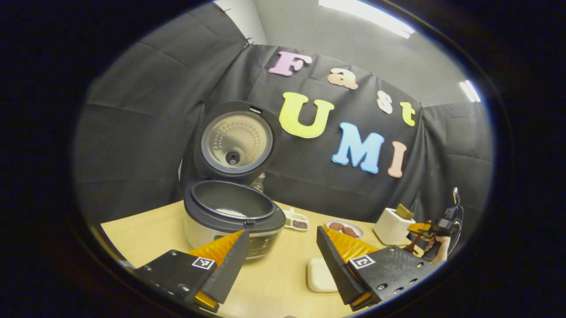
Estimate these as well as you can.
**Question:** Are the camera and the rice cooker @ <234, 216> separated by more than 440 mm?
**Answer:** No.

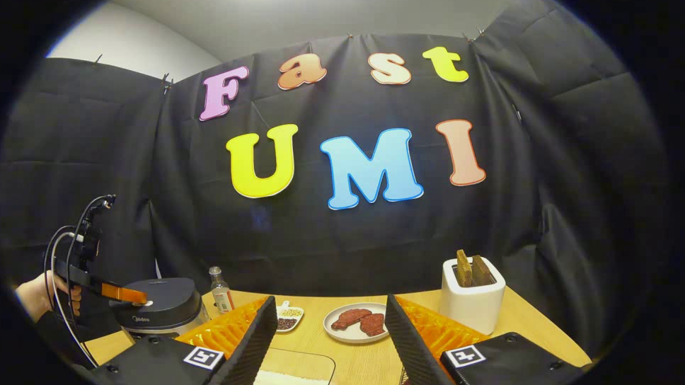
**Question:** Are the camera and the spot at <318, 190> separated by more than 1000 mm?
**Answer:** No.

